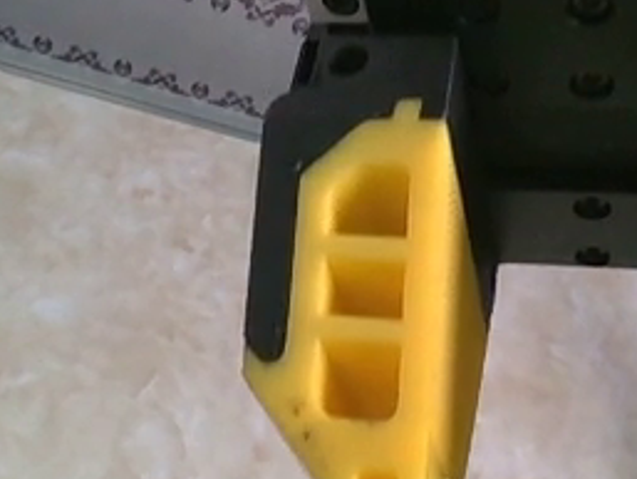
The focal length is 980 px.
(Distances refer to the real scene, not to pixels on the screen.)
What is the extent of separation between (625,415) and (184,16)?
1.391 feet

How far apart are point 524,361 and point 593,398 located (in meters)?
0.049

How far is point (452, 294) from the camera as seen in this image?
0.441 feet

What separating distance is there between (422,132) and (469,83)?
25 millimetres

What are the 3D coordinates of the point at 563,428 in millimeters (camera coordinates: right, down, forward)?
(147, 113, 570)

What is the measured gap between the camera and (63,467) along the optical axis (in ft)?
1.563

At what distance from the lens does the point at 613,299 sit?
2.197 ft

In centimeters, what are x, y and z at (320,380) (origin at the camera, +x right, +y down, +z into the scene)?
(0.1, 1.8, 12.8)

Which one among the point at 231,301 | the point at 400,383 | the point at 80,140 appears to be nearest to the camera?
the point at 400,383

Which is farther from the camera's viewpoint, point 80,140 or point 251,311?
point 80,140

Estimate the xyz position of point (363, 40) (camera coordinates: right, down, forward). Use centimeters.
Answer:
(0.7, -2.9, 14.5)

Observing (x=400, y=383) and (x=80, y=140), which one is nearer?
(x=400, y=383)

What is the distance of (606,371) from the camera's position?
0.616 meters

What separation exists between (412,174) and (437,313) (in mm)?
19

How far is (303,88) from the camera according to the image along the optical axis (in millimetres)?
142

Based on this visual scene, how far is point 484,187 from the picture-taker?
0.551 feet

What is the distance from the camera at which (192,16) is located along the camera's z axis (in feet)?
2.418

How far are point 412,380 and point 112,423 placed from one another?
40.1 cm

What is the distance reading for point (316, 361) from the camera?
127 millimetres

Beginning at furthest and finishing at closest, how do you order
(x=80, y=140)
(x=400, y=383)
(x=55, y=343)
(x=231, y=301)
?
(x=80, y=140) > (x=231, y=301) > (x=55, y=343) > (x=400, y=383)

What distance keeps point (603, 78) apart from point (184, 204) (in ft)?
1.626

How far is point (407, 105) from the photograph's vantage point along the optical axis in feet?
0.447

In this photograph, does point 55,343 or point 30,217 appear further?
point 30,217
